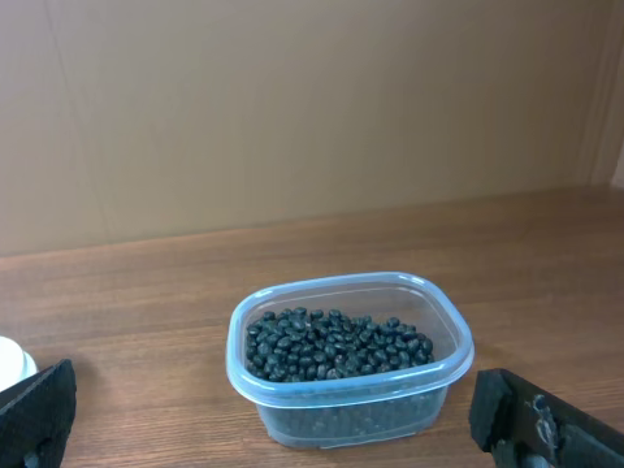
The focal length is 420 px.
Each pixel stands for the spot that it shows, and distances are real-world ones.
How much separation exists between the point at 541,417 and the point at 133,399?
1.104ft

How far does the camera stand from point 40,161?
56.2cm

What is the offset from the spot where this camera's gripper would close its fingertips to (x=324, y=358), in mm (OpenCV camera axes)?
(15, 49, 191)

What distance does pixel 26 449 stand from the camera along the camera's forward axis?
74 millimetres

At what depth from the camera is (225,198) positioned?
62.4cm

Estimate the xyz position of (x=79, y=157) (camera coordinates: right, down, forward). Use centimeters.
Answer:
(-32.6, -10.7, 56.8)

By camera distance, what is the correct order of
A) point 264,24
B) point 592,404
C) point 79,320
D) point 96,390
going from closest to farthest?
point 592,404 → point 96,390 → point 79,320 → point 264,24

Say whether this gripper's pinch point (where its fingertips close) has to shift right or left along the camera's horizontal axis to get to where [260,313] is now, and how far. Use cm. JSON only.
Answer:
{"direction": "left", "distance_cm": 3.3}

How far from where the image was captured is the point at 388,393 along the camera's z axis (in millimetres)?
246

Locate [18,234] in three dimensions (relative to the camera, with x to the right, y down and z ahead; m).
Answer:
(-0.442, 0.001, 0.600)

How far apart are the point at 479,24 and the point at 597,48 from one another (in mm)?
180

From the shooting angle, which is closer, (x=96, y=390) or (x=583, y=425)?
(x=583, y=425)

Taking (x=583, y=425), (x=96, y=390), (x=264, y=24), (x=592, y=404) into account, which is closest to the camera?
(x=583, y=425)

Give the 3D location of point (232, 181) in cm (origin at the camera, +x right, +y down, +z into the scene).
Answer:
(-11.8, -7.7, 61.3)

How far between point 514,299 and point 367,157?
29.1 centimetres

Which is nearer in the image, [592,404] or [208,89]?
[592,404]

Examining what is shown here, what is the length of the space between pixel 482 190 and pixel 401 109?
191 millimetres

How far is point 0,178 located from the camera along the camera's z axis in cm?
56.3

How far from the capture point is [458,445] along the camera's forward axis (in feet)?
0.943

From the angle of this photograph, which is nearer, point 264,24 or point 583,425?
point 583,425

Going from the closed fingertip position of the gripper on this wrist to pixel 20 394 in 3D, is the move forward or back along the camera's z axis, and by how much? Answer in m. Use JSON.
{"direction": "back", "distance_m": 0.023}

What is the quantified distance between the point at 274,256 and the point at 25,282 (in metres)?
0.331

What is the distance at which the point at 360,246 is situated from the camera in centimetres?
55.5

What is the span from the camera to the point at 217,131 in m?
0.582

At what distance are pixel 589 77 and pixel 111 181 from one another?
0.702 meters

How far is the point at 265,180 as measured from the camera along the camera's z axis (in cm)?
62.0

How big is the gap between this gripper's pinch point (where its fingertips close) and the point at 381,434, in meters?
0.221
